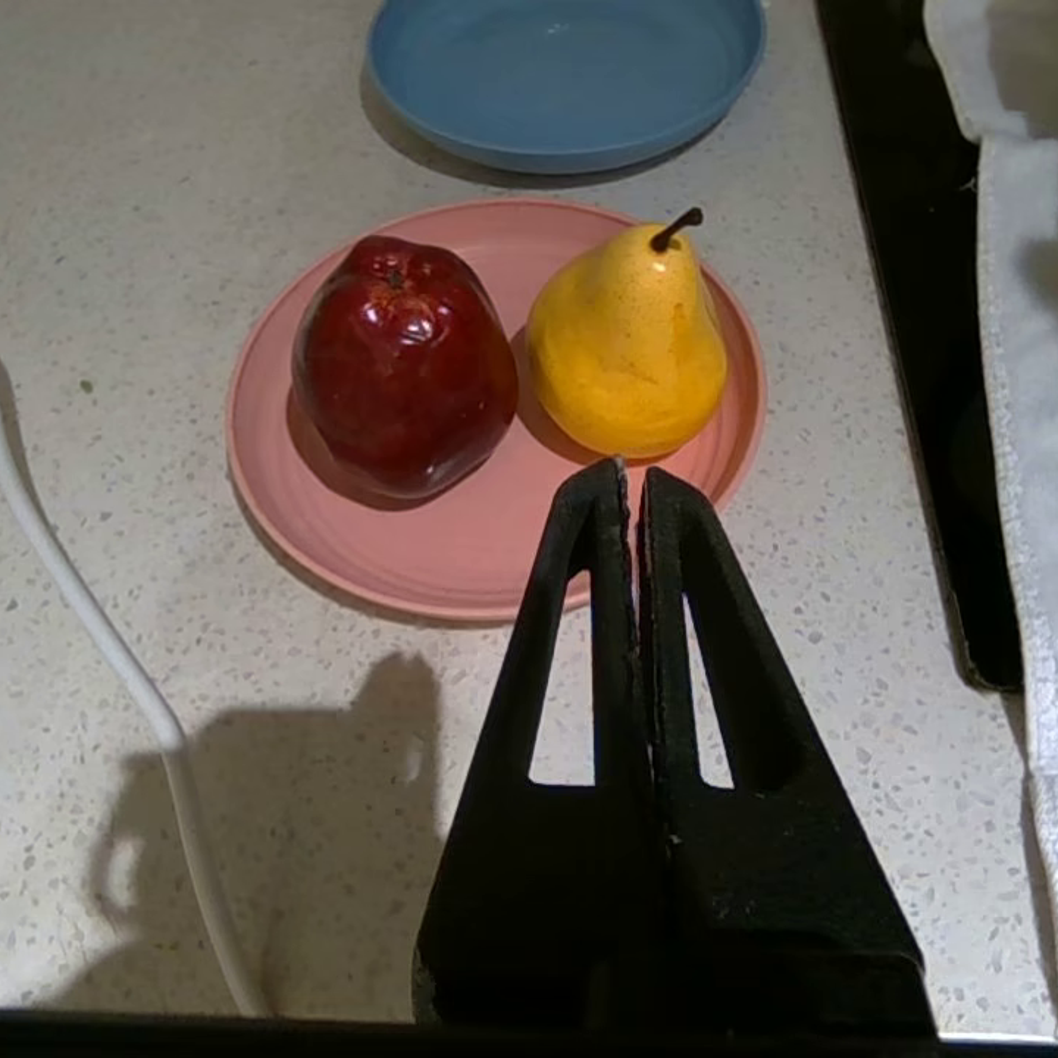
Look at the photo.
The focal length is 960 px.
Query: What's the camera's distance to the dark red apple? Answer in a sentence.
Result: The depth is 283 millimetres.
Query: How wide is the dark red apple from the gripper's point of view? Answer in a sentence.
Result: It's about 66 millimetres across.
